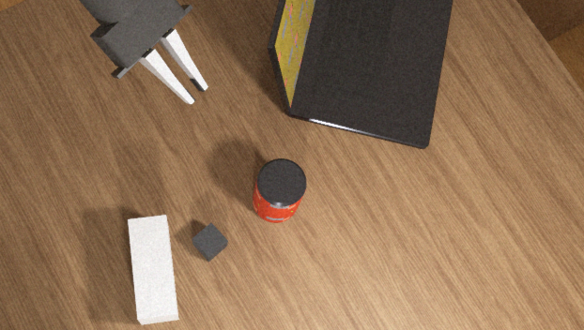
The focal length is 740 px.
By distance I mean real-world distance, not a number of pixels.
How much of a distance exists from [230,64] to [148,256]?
374 mm

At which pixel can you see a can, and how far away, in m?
[279, 190], 1.076 m

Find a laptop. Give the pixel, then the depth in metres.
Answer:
(363, 44), 1.278 metres

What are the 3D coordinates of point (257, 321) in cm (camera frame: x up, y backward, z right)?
(-23.9, -112.2, -5.2)

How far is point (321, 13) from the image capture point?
50.70 inches

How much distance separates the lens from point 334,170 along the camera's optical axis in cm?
121.3

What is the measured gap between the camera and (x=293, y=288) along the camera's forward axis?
1144mm

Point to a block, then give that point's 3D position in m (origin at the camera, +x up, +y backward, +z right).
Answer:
(152, 270), at (-0.152, -1.051, -0.200)

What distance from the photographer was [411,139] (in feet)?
4.046

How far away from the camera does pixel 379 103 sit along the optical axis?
4.090ft

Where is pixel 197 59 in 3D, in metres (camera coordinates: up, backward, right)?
(0.178, -1.247, -0.159)

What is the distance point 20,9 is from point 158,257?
1.665 ft

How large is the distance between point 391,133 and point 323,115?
0.118 m

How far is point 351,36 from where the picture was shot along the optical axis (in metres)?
1.280

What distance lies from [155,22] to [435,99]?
0.552 m

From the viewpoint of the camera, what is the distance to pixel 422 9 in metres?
1.313

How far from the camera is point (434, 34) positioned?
1300 millimetres

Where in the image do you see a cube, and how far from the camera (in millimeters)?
(209, 242), 1113 millimeters
